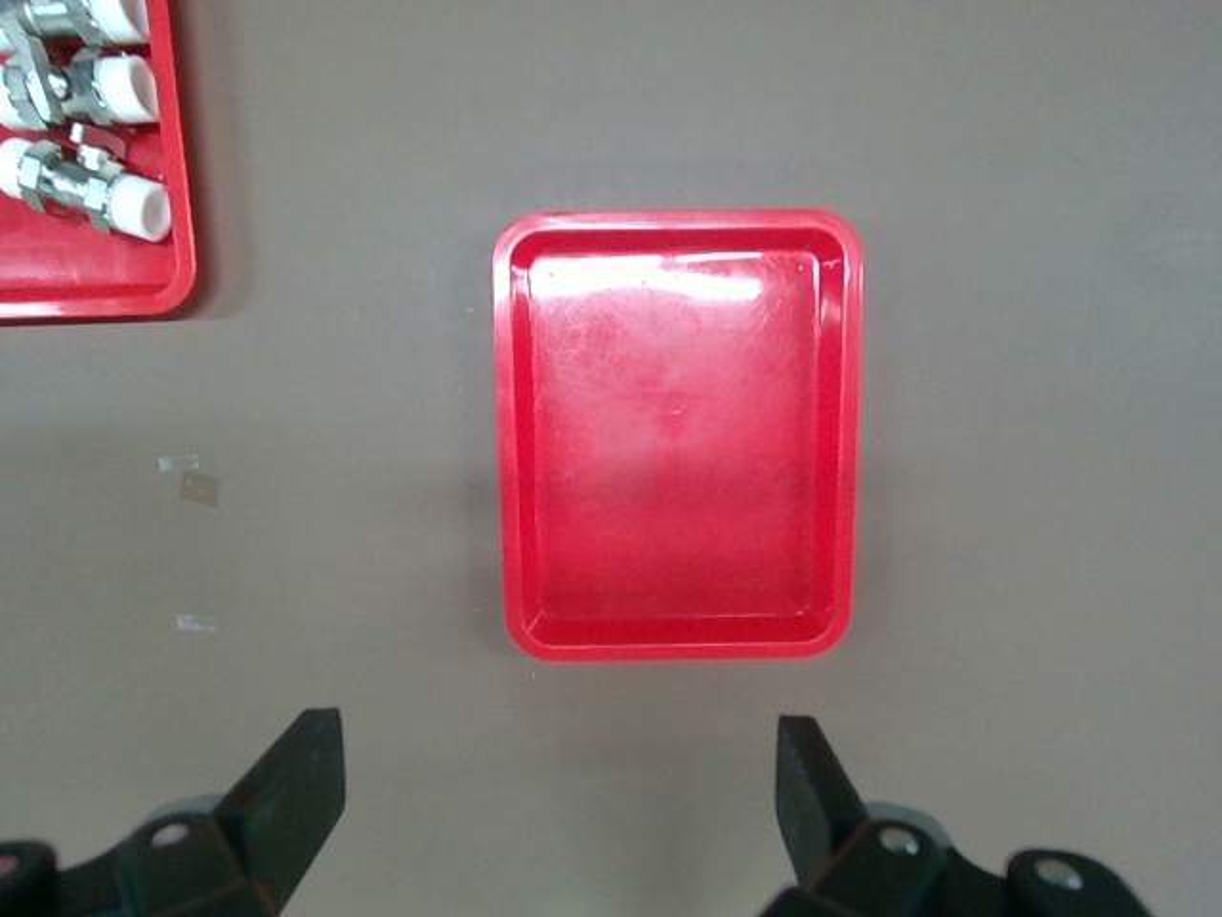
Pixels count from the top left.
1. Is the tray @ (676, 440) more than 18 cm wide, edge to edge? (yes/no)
yes
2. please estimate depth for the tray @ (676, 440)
around 56.9 cm
